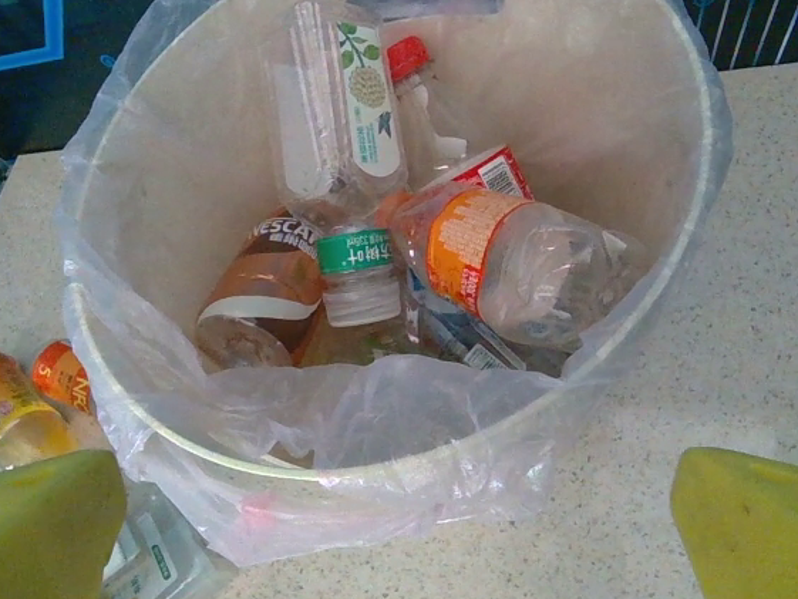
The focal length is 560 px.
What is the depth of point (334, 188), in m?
0.27
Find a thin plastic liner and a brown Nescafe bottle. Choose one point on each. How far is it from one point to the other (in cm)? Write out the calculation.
Thin plastic liner: at (582, 57), depth ~ 26.5 cm
Brown Nescafe bottle: at (261, 313), depth ~ 26.9 cm
Offset across the image ~ 19.7 cm
Depth offset = 26.9 - 26.5 = 0.4 cm
Total distance = sqrt(offset across the image**2 + depth offset**2) = sqrt(19.7**2 + 0.4**2) = 19.7 cm
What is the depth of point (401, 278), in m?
0.29
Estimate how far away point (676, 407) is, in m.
0.41
